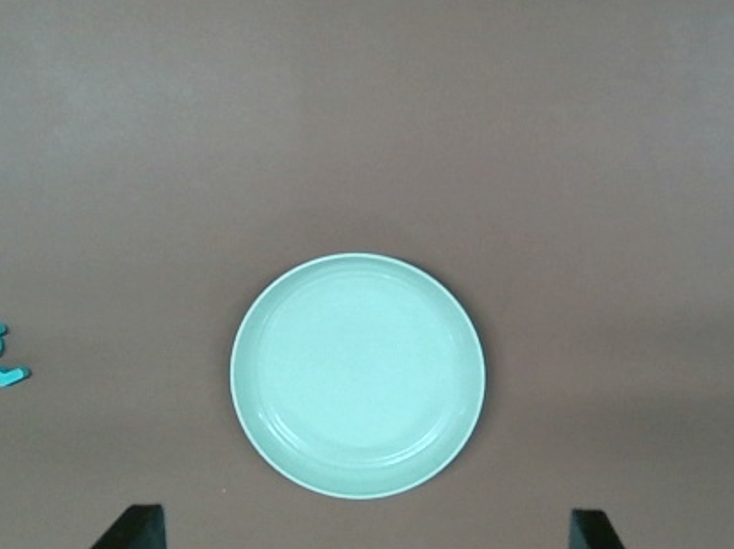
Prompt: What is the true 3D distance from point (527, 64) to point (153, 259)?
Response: I'd say 33.2 cm.

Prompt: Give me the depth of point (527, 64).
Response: Roughly 51.4 cm.

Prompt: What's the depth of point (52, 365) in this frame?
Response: Looks like 58.5 cm.

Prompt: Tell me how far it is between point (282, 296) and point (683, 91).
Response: The distance is about 34.7 cm.

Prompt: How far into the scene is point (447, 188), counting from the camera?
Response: Close to 53.3 cm.

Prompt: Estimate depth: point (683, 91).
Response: Roughly 50.6 cm.

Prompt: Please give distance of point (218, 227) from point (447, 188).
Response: About 18.4 cm apart.

